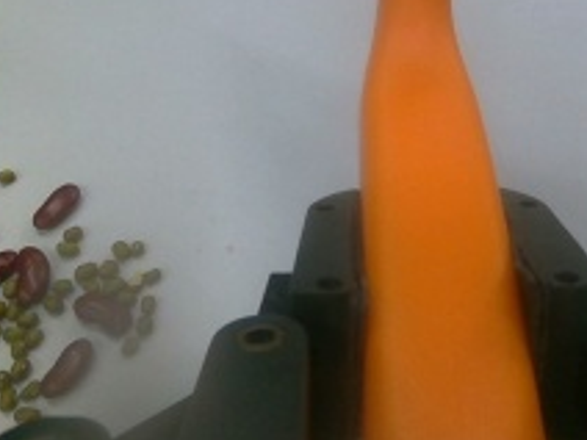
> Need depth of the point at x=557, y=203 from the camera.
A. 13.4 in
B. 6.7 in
B
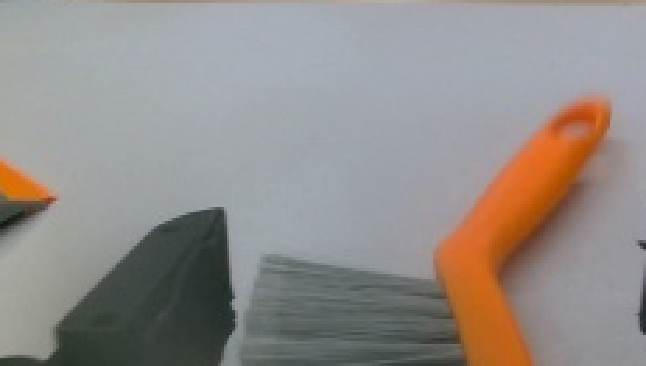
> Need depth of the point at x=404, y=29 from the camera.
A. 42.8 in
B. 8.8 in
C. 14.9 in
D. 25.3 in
C
